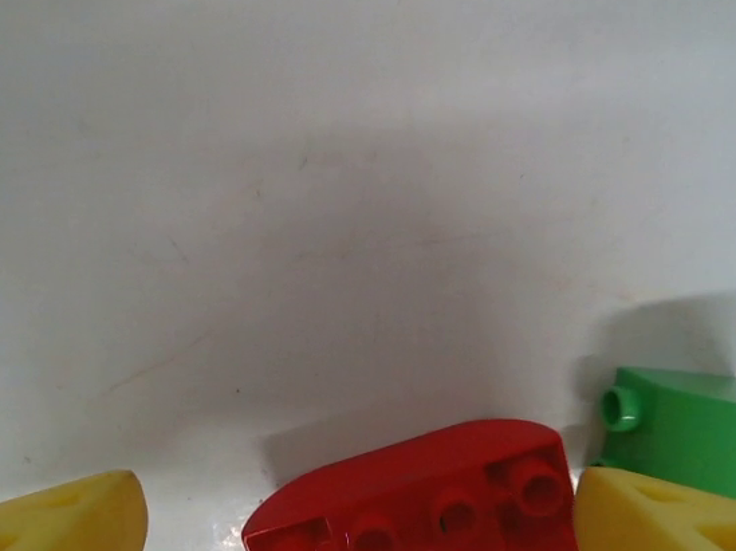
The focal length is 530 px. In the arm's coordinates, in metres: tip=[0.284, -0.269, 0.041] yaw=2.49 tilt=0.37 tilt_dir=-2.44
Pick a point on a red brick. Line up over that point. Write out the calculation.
Red brick: pixel (417, 531)
Going straight down, the gripper lands at: (355, 485)
Offset right in the picture: about 0.011 m
Offset up in the picture: about -0.008 m
Picture right, in the arm's axes = (cos(yaw), sin(yaw)) = (cos(2.49), sin(2.49)) = (-0.795, 0.606)
Picture up, in the arm's axes = (-sin(yaw), cos(yaw)) = (-0.606, -0.795)
Move = offset right * picture right + offset up * picture up = 0.011 * (-0.795, 0.606) + (-0.008) * (-0.606, -0.795) = (-0.004, 0.013) m
Target = tip + move = (0.284, -0.269) + (-0.004, 0.013) = (0.280, -0.256) m
Distance to move = sqrt((-0.004)^2 + 0.013^2) = 0.014 m
Lined up already (within 0.02 m)? 0.014 < 0.02, so yes
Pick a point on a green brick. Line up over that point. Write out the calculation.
Green brick: pixel (703, 429)
Going straight down, the gripper lands at: (355, 485)
Offset right in the picture: about 0.062 m
Offset up in the picture: about 0.011 m
Picture right, in the arm's axes = (cos(yaw), sin(yaw)) = (cos(2.49), sin(2.49)) = (-0.795, 0.606)
Picture up, in the arm's axes = (-sin(yaw), cos(yaw)) = (-0.606, -0.795)
Move = offset right * picture right + offset up * picture up = 0.062 * (-0.795, 0.606) + 0.011 * (-0.606, -0.795) = (-0.056, 0.029) m
Target = tip + move = (0.284, -0.269) + (-0.056, 0.029) = (0.228, -0.240) m
Distance to move = sqrt((-0.056)^2 + 0.029^2) = 0.063 m
Lined up already (within 0.02 m)? 0.063 >= 0.02, so no
